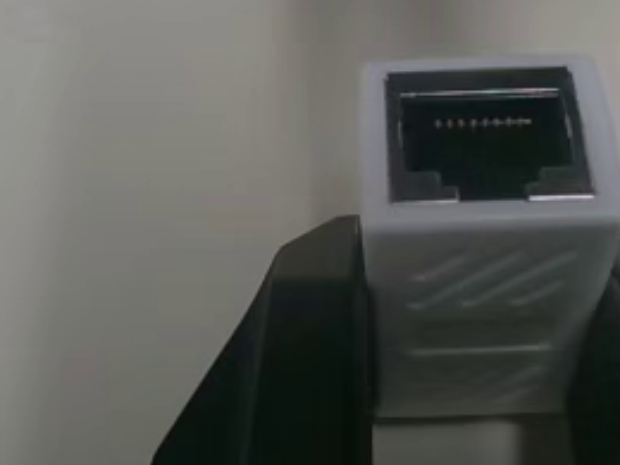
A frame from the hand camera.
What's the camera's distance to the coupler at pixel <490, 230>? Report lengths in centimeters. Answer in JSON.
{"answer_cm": 7.2}
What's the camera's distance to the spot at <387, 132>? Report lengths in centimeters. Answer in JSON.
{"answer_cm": 7.7}
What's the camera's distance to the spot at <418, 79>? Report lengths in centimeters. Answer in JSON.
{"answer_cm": 7.8}
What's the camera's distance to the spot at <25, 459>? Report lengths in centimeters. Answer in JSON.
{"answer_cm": 10.1}
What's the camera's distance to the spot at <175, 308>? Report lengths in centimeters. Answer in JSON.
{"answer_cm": 10.6}
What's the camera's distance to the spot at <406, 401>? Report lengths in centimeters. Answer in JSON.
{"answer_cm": 9.2}
